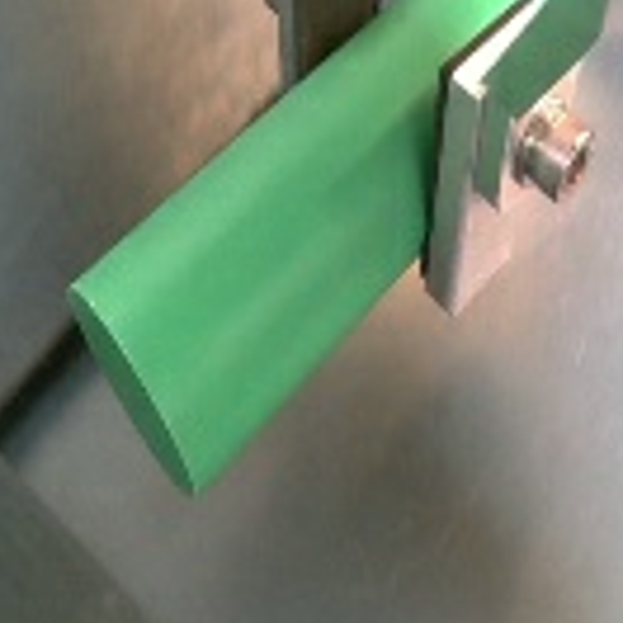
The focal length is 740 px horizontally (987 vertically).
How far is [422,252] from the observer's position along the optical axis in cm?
14.5

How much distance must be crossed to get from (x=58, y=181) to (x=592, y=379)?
131mm

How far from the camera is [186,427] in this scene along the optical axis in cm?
11.4

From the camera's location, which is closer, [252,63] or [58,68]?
[58,68]

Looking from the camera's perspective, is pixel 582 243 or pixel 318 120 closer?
pixel 318 120

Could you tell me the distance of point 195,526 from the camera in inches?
6.33

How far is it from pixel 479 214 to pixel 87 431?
9.7 centimetres

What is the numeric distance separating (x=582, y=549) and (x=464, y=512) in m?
0.03

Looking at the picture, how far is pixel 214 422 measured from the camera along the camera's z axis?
117 millimetres

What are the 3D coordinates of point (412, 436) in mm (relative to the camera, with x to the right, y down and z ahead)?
(24, 22, 169)

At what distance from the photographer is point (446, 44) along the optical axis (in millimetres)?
140

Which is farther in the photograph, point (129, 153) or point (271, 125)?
point (129, 153)

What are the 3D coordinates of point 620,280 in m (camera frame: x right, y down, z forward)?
(0.080, -0.006, 0.188)

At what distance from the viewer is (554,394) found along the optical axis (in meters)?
0.17

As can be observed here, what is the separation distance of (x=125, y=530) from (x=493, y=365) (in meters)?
0.09

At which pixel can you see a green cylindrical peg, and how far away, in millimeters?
(252,257), 120 millimeters

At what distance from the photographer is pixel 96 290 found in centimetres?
11.4

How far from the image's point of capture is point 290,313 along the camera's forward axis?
12.3cm
